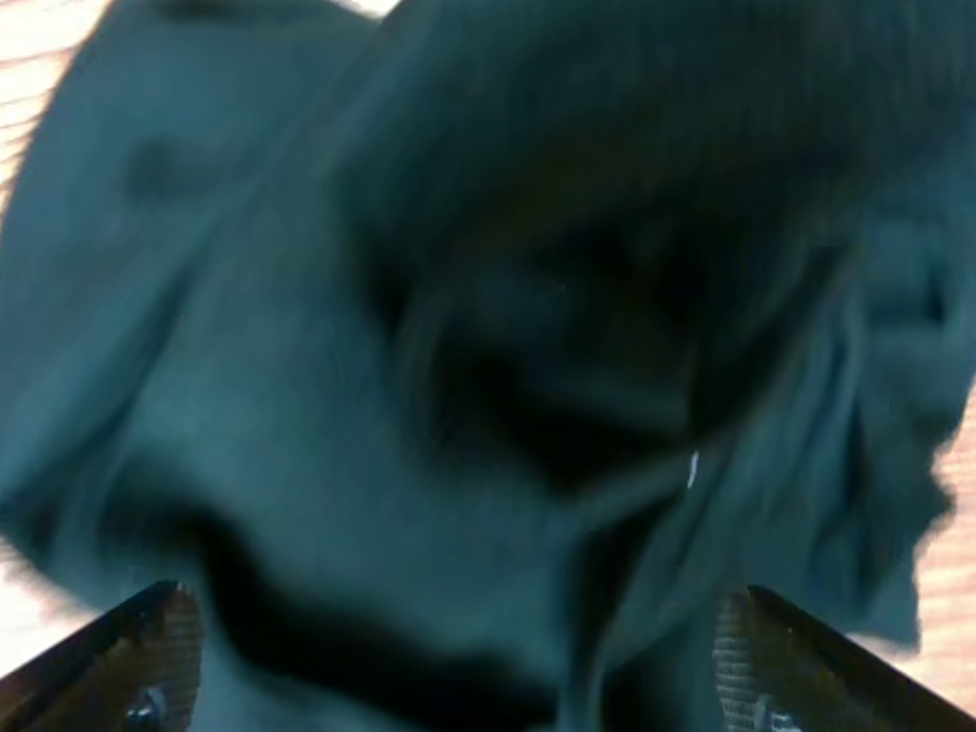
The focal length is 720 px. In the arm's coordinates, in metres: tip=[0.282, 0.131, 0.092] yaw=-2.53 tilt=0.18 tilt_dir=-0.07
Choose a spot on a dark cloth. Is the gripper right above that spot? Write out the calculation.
Dark cloth: at (500, 296)
Spot straight below the gripper: (510, 380)
Error right in the picture ~ -0.003 m
Error up in the picture ~ 0.023 m
Picture right, in the arm's axes = (cos(yaw), sin(yaw)) = (cos(-2.53), sin(-2.53)) = (-0.819, -0.574)
Picture up, in the arm's axes = (-sin(yaw), cos(yaw)) = (0.574, -0.819)
Move = error right * picture right + error up * picture up = -0.003 * (-0.819, -0.574) + 0.023 * (0.574, -0.819) = (0.016, -0.017) m
New position = tip + move = (0.282, 0.131) + (0.016, -0.017) = (0.298, 0.114) m
Length of the move = sqrt(0.016**2 + (-0.017)**2) = 0.023 m
Lined up (within 0.02 m)? 0.023 >= 0.02, so no
